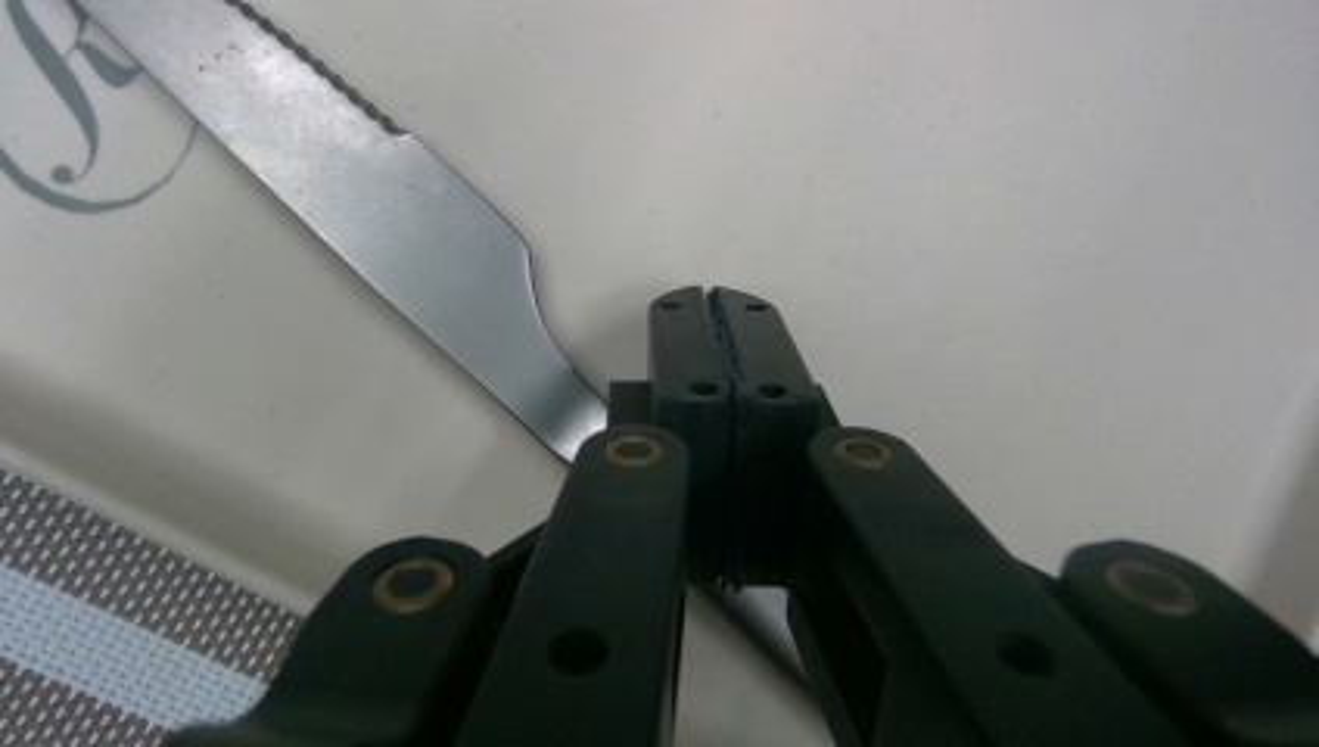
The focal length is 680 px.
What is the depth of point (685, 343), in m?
0.09
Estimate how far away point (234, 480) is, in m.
0.10
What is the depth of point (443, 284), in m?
0.11
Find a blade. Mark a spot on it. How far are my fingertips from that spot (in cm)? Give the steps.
Where the fingertips would meet: at (719, 385), depth ≈ 11.2 cm
Blade: at (427, 241), depth ≈ 10.5 cm
Ahead = object depth - fingertip depth = 10.5 - 11.2 = -0.7 cm
Right of the fingertips ≈ -4.6 cm
Down from the fingertips ≈ -2.3 cm
Straight-line distance = √(ahead² + right² + down²) = √((-0.7)² + (-4.6)² + (-2.3)²) = 5.2 cm
